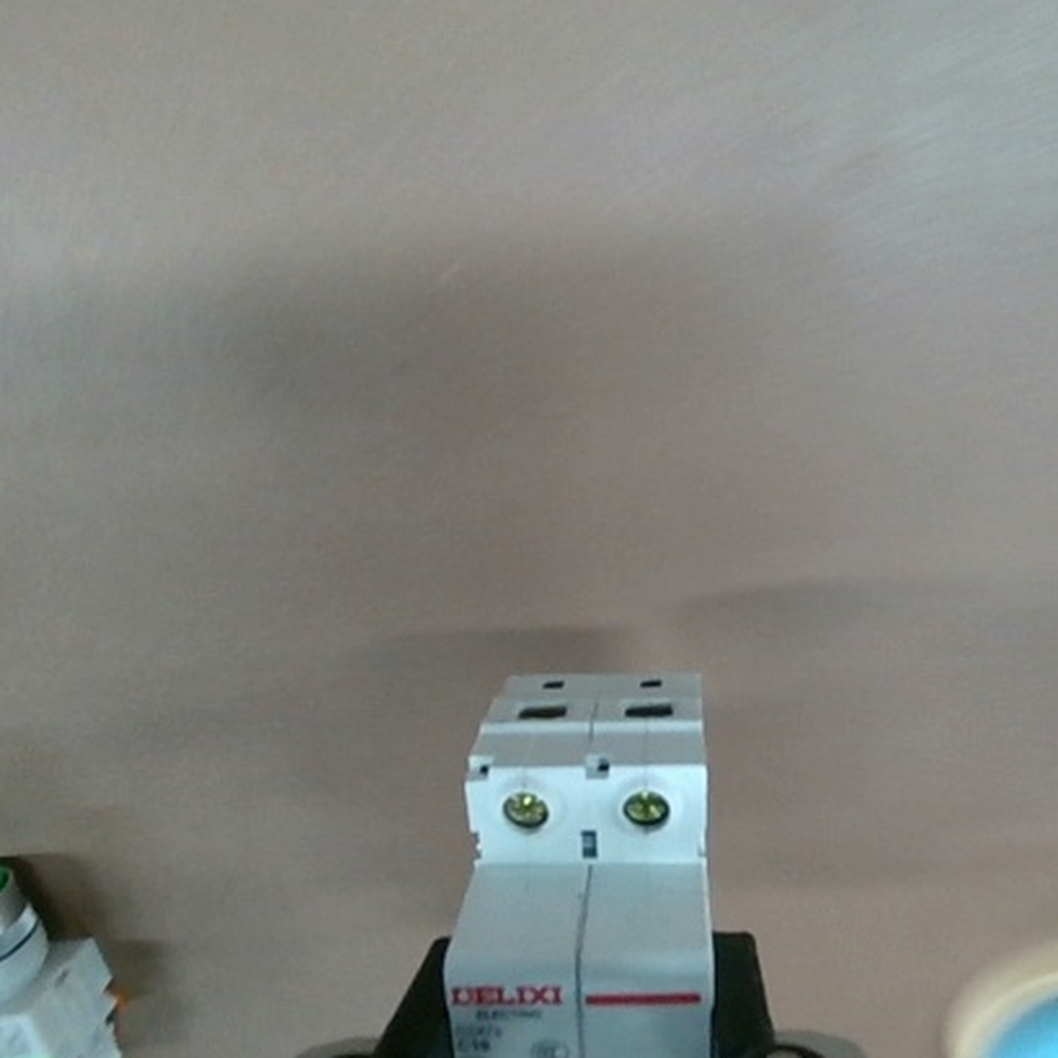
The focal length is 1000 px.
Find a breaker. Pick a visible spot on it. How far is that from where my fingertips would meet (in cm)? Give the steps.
Where the fingertips would meet: at (590, 987), depth ≈ 16.4 cm
Breaker: at (579, 968), depth ≈ 13.3 cm
Ahead = object depth − fingertip depth = 13.3 − 16.4 = -3.1 cm
Right of the fingertips ≈ 0.1 cm
Down from the fingertips ≈ -1.4 cm
Distance = √(ahead² + right² + down²) = √((-3.1)² + 0.1² + (-1.4)²) = 3.4 cm
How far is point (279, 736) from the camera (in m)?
0.241
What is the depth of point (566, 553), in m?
0.221
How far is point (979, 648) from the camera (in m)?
0.226
